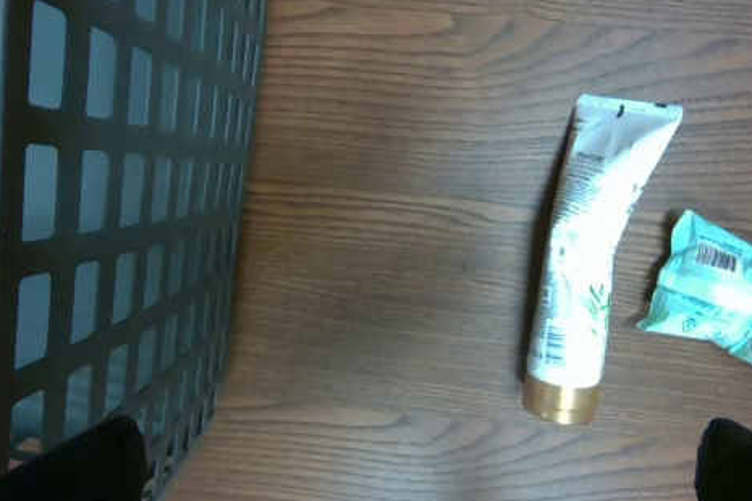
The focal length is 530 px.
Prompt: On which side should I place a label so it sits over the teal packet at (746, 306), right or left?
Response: Right

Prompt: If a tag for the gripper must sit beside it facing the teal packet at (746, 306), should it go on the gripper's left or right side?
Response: Right

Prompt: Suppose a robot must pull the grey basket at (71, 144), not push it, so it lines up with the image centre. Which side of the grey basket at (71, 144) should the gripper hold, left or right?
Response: Right

